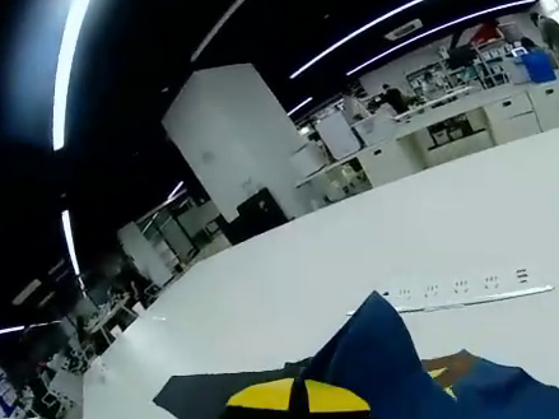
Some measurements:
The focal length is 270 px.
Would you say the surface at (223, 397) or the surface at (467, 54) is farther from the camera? The surface at (467, 54).
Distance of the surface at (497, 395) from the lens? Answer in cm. Approx. 11.7 cm.
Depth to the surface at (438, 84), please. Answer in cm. Approx. 431.3 cm.
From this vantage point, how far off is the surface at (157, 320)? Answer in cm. Approx. 102.7 cm.
